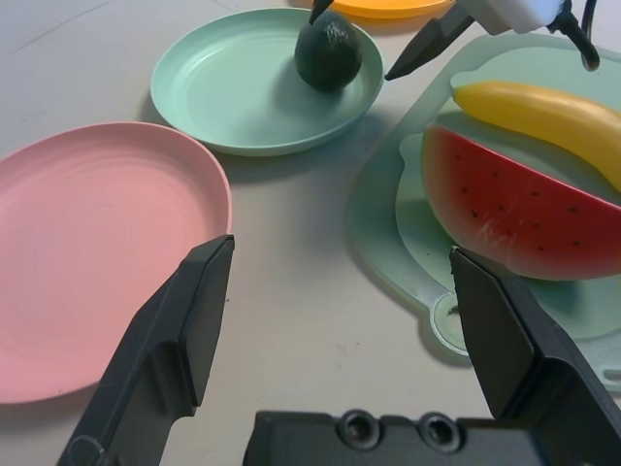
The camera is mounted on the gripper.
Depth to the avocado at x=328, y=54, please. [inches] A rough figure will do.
13 in.
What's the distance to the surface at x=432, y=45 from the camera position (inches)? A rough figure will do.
11 in.
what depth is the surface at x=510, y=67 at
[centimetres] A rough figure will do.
35 cm.
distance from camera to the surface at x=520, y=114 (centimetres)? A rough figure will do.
29 cm.
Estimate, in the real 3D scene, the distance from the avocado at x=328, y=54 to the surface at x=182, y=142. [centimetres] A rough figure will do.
14 cm.
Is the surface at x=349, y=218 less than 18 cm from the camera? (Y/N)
N.
